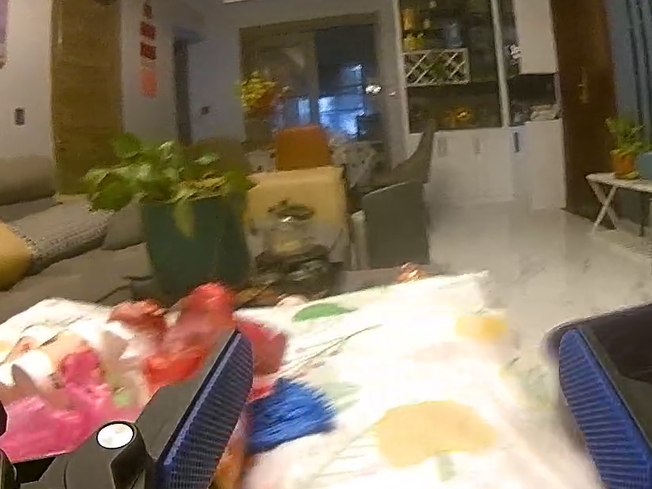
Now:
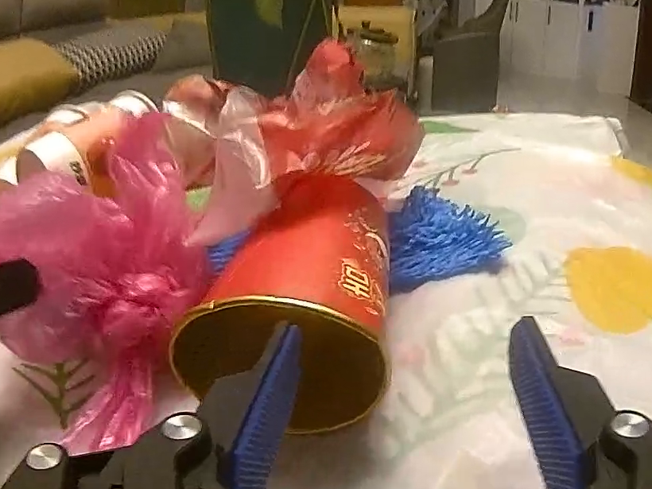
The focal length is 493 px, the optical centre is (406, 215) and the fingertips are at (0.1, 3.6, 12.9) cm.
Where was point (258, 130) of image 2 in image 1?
[146, 369]
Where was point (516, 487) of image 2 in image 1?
out of view
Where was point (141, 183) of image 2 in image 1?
[87, 399]
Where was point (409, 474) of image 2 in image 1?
out of view
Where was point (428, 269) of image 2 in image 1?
[283, 434]
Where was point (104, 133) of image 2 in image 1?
[68, 354]
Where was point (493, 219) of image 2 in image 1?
[333, 394]
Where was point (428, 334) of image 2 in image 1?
[278, 475]
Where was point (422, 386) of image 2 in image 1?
out of view
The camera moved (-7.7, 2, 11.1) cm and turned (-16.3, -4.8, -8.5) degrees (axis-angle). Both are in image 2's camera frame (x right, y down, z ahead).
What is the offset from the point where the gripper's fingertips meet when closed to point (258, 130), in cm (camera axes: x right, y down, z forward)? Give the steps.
Same point in image 1: (146, 369)
Lens distortion: too large to triangulate
Depth ≈ 17.2 cm
Right of the camera ≈ -5.4 cm
Down from the camera ≈ -3.1 cm
From the fingertips = (right, down, depth) − fingertips = (-5.4, -3.1, 17.2) − (0.1, 3.6, 12.9) = (-5.5, -6.7, 4.3) cm
Would closing now pinch that exact spot? no
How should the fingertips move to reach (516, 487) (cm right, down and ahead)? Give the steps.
Same point in image 1: out of view, so can't triangulate
Depth ≈ 12.1 cm
Right of the camera ≈ 3.1 cm
Down from the camera ≈ 7.6 cm
From the fingertips = (right, down, depth) − fingertips = (3.1, 7.6, 12.1) − (0.1, 3.6, 12.9) = (3.0, 4.0, -0.8) cm
Would closing now pinch that exact spot? no
